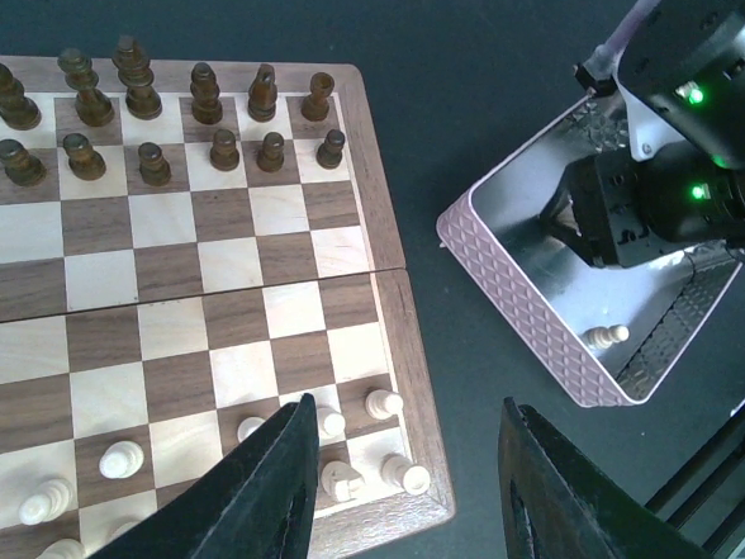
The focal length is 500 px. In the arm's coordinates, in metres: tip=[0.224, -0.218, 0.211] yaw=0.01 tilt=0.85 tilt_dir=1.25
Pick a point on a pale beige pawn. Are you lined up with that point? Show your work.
Pale beige pawn: pixel (342, 482)
Going straight down, the gripper lands at: (290, 433)
Gap right in the image: about 0.021 m
Gap up in the image: about -0.021 m
Image right, in the arm's axes = (cos(yaw), sin(yaw)) = (cos(0.01), sin(0.01)) = (1.000, 0.010)
Image up, in the arm's axes = (-sin(yaw), cos(yaw)) = (-0.010, 1.000)
Move = gap right * image right + gap up * image up = 0.021 * (1.000, 0.010) + (-0.021) * (-0.010, 1.000) = (0.021, -0.021) m
Target = tip + move = (0.224, -0.218) + (0.021, -0.021) = (0.245, -0.239) m
Length of the move = sqrt(0.021^2 + (-0.021)^2) = 0.030 m
Lined up (within 0.02 m)? 0.030 >= 0.02, so no
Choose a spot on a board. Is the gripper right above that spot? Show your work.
Board: pixel (170, 312)
Going straight down, the gripper lands at: (290, 433)
Gap right in the image: about -0.065 m
Gap up in the image: about 0.057 m
Image right, in the arm's axes = (cos(yaw), sin(yaw)) = (cos(0.01), sin(0.01)) = (1.000, 0.010)
Image up, in the arm's axes = (-sin(yaw), cos(yaw)) = (-0.010, 1.000)
Move = gap right * image right + gap up * image up = -0.065 * (1.000, 0.010) + 0.057 * (-0.010, 1.000) = (-0.066, 0.056) m
Target = tip + move = (0.224, -0.218) + (-0.066, 0.056) = (0.158, -0.162) m
Length of the move = sqrt((-0.066)^2 + 0.056^2) = 0.087 m
Lined up (within 0.02 m)? 0.087 >= 0.02, so no
